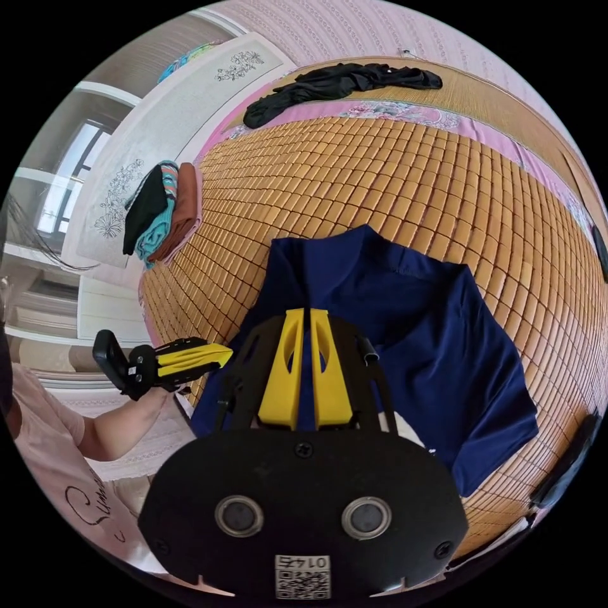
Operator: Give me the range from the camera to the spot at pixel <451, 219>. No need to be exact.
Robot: About 0.18 m.
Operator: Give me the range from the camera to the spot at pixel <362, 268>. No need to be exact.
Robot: About 0.24 m.
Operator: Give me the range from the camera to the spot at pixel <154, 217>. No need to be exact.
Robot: About 0.36 m.
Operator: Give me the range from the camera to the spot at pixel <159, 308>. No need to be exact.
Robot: About 0.56 m.
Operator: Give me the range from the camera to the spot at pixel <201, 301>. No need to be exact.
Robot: About 0.41 m.
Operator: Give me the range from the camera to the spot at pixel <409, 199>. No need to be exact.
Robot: About 0.22 m.
